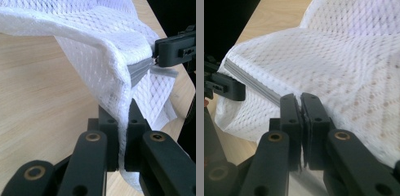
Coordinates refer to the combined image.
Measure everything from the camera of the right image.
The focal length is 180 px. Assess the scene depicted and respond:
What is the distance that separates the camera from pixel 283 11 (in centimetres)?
34.1

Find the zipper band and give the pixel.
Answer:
(252, 83)

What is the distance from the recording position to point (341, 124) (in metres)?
0.09

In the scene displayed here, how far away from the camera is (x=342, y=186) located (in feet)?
0.22

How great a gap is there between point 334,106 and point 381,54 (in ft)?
0.27

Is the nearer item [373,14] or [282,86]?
[282,86]

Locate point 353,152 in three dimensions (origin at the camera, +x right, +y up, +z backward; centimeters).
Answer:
(1.7, -1.8, -6.0)

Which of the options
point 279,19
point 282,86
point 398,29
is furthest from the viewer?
point 279,19

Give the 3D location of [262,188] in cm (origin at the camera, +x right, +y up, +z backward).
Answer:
(-1.1, -2.4, -4.6)

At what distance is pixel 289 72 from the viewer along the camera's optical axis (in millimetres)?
129

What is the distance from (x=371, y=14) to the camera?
0.599ft

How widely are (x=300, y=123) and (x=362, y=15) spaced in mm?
160

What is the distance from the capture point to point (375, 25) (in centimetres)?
18.3

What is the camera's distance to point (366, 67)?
0.477 ft

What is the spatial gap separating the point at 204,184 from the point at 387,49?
0.522 ft

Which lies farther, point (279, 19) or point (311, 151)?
point (279, 19)

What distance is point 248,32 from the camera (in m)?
0.43
